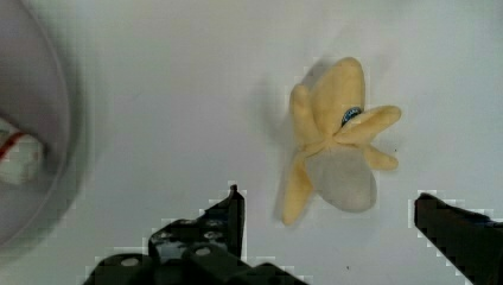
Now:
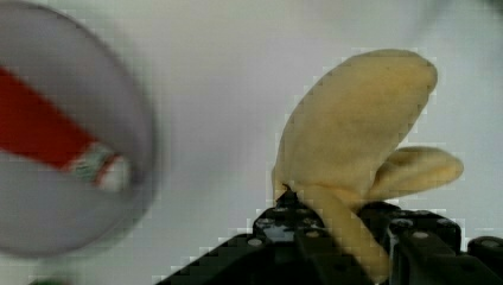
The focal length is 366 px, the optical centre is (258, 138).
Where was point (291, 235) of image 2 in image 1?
on the gripper
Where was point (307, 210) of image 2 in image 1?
on the gripper
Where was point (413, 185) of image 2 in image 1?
moved
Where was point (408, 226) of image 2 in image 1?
on the gripper
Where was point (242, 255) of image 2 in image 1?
on the gripper
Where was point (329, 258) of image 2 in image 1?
on the gripper
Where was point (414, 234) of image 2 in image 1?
on the gripper
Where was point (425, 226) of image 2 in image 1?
on the gripper
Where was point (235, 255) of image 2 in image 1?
on the gripper
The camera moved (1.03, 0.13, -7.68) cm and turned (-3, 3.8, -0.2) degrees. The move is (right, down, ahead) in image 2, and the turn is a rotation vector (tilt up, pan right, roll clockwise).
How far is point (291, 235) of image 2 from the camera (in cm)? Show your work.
Match in image 1: it moves with the camera, so can't triangulate
Depth by eye ≈ 11.4 cm
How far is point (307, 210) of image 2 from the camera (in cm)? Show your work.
Match in image 1: it moves with the camera, so can't triangulate
Depth by eye ≈ 13.7 cm
